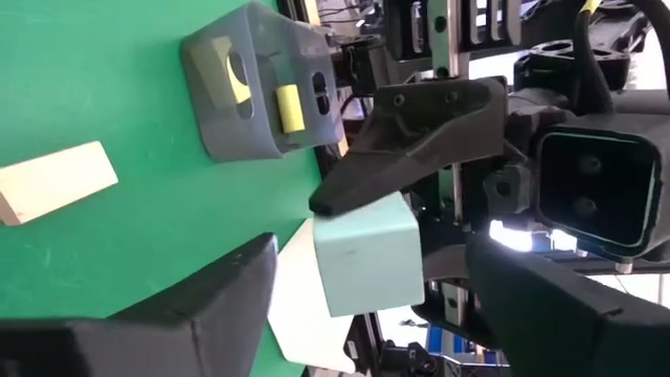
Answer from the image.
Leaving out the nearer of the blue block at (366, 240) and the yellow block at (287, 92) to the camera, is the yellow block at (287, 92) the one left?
yes
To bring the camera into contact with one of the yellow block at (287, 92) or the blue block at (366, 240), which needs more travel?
the yellow block
